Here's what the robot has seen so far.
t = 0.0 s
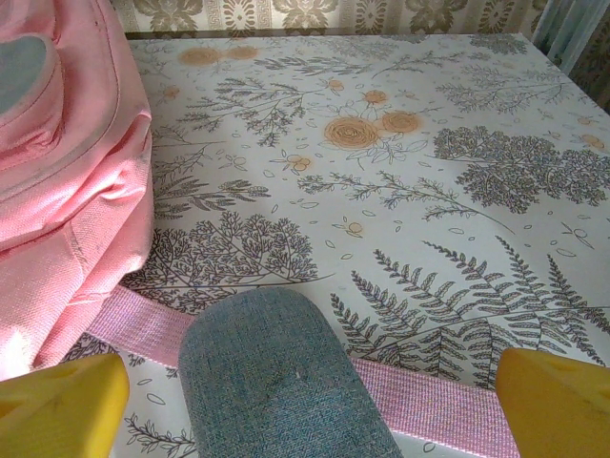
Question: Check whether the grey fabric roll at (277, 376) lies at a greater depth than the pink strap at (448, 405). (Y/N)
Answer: N

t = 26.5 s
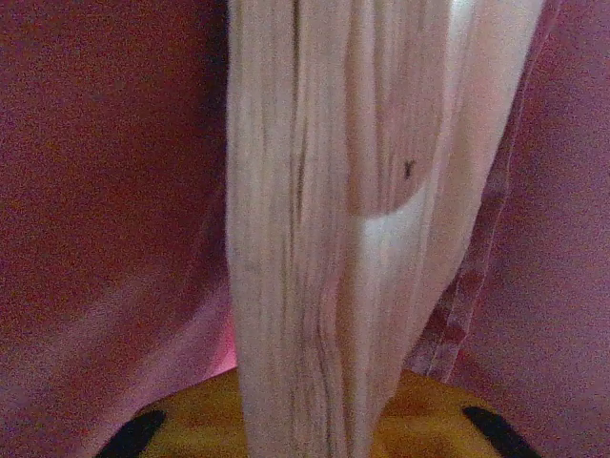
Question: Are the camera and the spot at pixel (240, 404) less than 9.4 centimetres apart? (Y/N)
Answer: Y

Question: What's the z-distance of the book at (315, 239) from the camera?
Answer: 5.6 centimetres

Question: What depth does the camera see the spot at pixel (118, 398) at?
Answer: 9.1 centimetres

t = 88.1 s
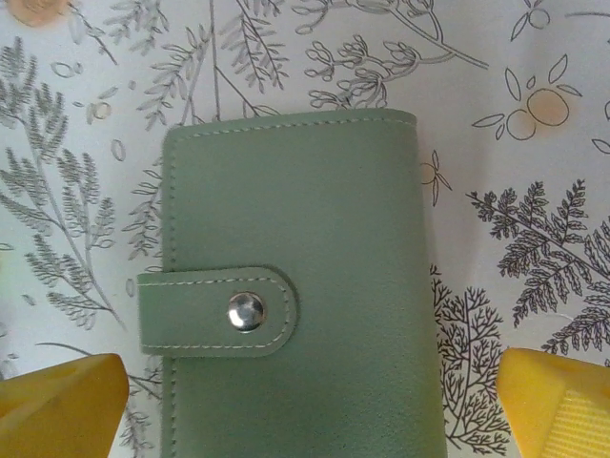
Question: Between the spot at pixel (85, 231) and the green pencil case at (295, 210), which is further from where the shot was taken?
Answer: The spot at pixel (85, 231)

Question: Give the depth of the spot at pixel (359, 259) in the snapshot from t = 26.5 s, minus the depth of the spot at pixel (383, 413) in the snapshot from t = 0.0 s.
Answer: -9.3 centimetres

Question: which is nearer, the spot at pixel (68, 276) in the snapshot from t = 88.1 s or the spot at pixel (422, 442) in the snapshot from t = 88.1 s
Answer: The spot at pixel (422, 442) in the snapshot from t = 88.1 s

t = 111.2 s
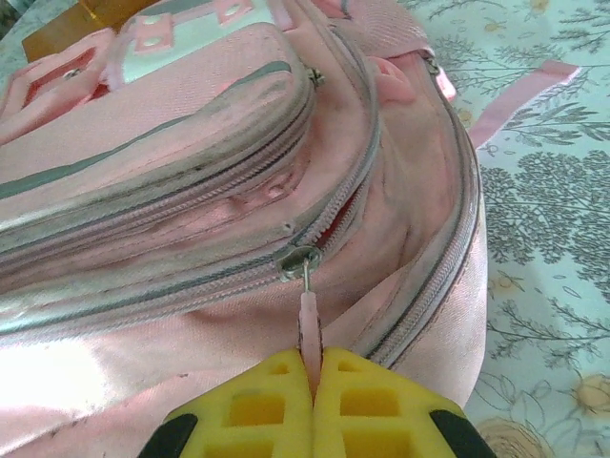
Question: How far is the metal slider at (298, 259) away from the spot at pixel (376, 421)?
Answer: 6.6 centimetres

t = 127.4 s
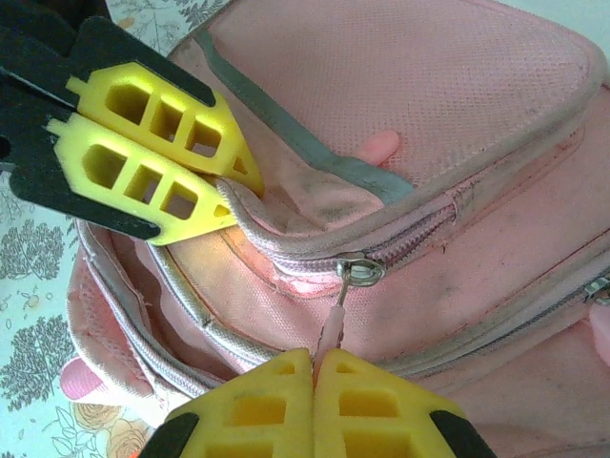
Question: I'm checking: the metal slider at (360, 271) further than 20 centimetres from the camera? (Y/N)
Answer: N

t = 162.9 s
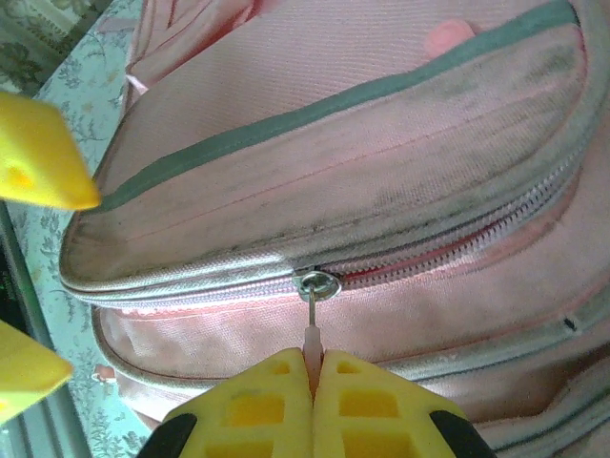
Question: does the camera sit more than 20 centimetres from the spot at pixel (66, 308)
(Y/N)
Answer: Y

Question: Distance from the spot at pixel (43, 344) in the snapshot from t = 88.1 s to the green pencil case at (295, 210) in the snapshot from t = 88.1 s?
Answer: 9.7 centimetres

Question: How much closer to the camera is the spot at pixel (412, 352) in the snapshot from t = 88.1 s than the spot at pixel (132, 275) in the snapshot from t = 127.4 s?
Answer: 7.1 centimetres

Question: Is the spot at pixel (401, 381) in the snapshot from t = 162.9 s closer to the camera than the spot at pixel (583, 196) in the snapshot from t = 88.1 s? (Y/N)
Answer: Y

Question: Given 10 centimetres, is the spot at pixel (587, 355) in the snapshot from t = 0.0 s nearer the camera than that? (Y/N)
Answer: N

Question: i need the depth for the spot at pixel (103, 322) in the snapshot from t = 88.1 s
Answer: 12.0 centimetres

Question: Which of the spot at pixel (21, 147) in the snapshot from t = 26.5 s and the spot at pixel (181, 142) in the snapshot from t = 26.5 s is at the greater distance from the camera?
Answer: The spot at pixel (181, 142) in the snapshot from t = 26.5 s

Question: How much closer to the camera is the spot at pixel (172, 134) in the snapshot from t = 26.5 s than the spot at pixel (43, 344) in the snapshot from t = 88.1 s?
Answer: 4.9 centimetres

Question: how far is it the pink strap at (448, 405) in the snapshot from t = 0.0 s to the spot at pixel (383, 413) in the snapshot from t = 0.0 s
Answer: 2.8 centimetres

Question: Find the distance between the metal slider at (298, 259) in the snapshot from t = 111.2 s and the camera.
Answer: 12.1 centimetres

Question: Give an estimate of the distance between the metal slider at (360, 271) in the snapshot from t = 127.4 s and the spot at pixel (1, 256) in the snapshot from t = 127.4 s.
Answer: 32.9 centimetres

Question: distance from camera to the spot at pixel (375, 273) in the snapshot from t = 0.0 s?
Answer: 19.6 centimetres

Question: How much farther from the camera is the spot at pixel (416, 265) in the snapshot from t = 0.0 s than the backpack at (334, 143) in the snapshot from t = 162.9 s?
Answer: 8.1 centimetres

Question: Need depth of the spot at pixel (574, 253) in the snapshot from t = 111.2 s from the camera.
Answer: 21.4 centimetres

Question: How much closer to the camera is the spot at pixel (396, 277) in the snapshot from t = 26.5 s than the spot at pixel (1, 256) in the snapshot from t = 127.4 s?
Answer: 24.0 centimetres

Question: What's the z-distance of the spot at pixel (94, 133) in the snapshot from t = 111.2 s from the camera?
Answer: 17.1 centimetres

